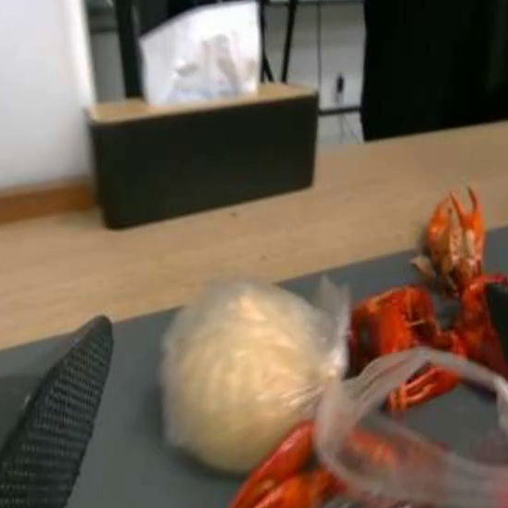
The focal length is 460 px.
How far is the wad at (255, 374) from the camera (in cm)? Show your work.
Physical span ~ 9.4 cm
Opposite edges: (159, 374), (343, 374)
Span in the image = 343 - 159 = 184 px
Distance from the camera = focal length * physical span / span in the image = 460 * 9.4 / 184 = 23.5 cm
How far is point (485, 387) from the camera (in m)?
0.246
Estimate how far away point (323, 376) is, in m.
0.216
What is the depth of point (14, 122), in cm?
45.2
